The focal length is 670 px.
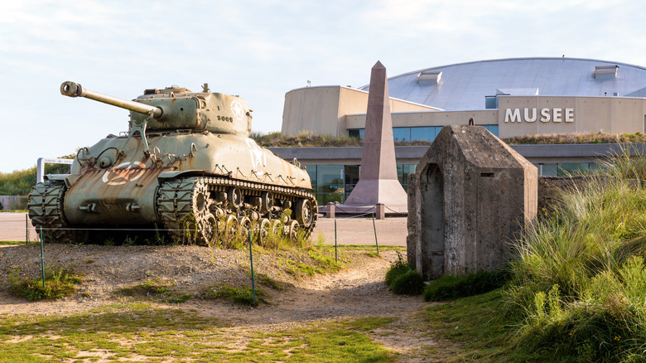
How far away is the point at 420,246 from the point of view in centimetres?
1061

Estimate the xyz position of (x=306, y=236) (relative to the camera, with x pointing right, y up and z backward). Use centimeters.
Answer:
(-42, -143, -1739)

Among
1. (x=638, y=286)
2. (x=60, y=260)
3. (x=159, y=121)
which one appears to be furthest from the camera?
(x=159, y=121)

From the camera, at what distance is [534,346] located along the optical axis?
5.95 m

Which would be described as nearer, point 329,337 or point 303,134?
point 329,337

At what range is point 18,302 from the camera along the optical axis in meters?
9.99

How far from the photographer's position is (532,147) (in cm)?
3844

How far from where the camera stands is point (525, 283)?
725cm

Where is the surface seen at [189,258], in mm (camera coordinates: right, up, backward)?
(-2311, -1338, -11602)

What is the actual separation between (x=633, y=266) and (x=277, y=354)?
363 cm

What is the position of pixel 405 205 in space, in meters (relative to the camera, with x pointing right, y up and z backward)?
(3.77, -1.12, -30.69)

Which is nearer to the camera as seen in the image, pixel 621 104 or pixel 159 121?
pixel 159 121

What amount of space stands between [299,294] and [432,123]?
34.7 meters

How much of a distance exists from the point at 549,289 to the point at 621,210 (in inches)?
95.1

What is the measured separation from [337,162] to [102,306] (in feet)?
106

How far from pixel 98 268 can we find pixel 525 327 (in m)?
7.37

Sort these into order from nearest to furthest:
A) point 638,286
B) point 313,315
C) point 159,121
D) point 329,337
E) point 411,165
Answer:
point 638,286 < point 329,337 < point 313,315 < point 159,121 < point 411,165

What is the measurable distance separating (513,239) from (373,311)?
220 cm

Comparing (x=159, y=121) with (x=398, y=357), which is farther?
(x=159, y=121)

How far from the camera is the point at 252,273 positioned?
33.9 feet

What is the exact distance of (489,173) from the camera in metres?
9.52

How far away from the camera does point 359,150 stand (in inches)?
1588

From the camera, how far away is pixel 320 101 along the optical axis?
4747 cm
